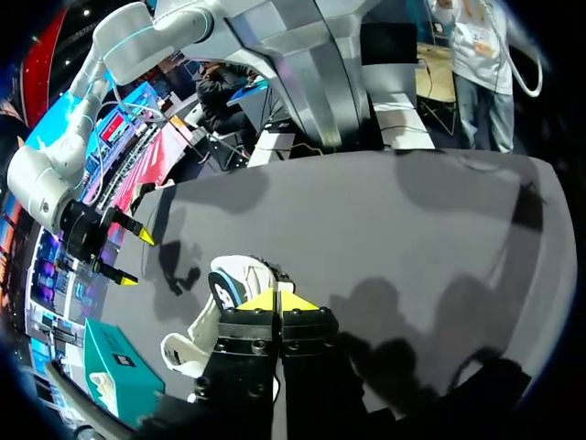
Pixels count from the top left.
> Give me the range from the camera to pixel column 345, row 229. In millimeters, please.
308 mm
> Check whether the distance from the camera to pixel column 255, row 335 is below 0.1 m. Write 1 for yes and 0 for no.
1
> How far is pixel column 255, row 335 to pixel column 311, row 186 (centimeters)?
33.7 cm
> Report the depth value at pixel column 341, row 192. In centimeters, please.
34.6 cm
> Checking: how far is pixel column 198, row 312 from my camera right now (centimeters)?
33.9 cm
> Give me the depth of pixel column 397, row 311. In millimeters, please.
213 mm
